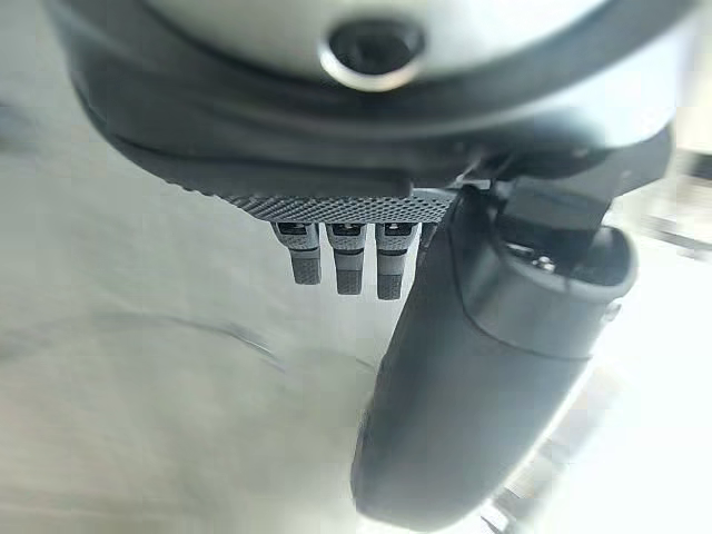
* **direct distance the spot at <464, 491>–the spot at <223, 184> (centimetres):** 9.2
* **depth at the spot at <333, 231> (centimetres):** 15.6
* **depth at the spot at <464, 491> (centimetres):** 8.7
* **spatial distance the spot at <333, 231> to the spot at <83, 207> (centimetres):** 56.4
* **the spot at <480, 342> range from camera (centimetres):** 6.7
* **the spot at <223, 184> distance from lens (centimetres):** 6.3
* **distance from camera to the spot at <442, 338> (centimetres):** 7.0
